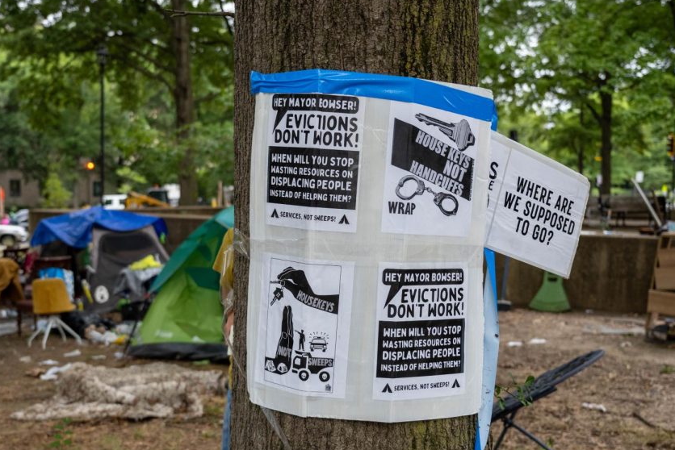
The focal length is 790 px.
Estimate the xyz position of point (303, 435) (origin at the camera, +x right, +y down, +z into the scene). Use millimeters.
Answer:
(-93, 584, 2164)

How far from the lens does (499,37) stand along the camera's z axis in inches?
716

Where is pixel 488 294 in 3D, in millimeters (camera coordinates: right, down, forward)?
(462, 215, 2439)

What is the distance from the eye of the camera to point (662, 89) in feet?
60.1

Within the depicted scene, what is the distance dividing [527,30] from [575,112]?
11.0 m

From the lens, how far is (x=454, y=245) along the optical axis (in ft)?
7.16

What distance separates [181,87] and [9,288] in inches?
447

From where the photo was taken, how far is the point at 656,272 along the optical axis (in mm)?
9411

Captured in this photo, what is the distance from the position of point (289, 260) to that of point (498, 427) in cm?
466

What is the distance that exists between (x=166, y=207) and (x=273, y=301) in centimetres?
2046

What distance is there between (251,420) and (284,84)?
0.98 m

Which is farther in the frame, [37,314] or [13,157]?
[13,157]

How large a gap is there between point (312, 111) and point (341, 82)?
4.3 inches

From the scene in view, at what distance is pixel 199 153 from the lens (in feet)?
63.6

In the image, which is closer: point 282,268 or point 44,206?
point 282,268

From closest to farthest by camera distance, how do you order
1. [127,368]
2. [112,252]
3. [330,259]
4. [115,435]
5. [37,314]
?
[330,259] < [115,435] < [127,368] < [37,314] < [112,252]

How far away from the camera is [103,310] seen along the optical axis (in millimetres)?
13035

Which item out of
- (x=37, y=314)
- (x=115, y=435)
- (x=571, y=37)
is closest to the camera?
(x=115, y=435)

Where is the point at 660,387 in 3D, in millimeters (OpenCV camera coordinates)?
(2977, 1507, 7386)

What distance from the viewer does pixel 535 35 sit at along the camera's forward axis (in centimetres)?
2500

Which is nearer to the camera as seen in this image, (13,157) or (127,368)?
(127,368)

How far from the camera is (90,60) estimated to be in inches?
930

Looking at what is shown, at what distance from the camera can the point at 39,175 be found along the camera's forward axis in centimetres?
4739
